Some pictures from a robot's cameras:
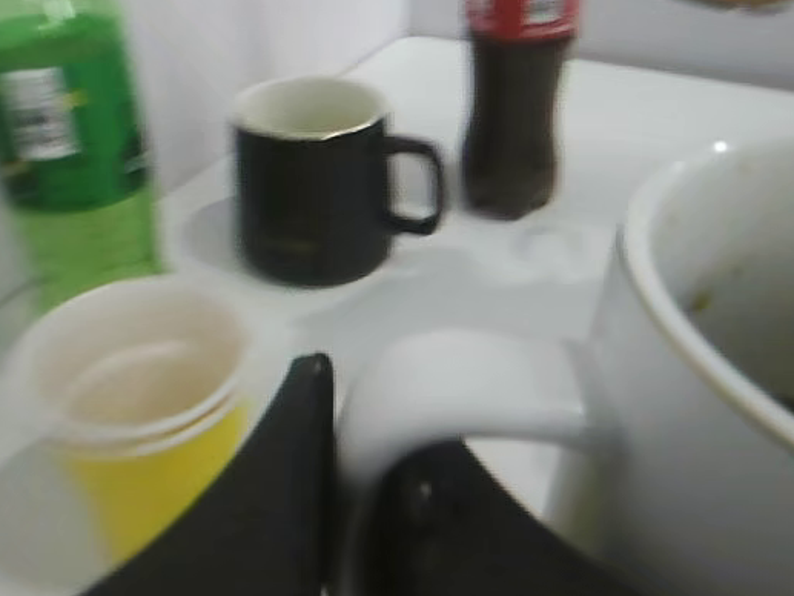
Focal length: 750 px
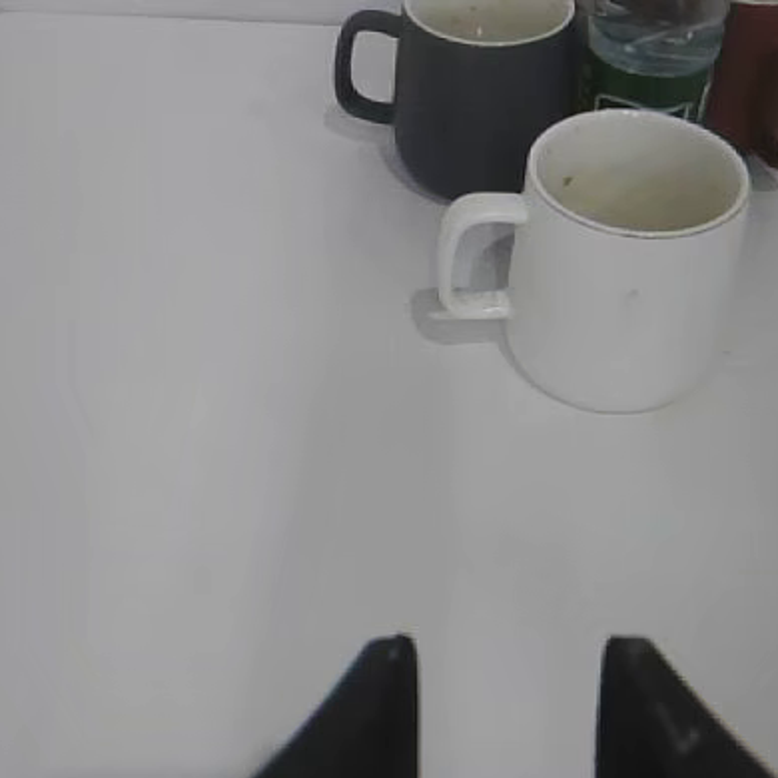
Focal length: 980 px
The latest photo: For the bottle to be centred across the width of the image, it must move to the left.
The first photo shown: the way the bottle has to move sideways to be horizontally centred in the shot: right.
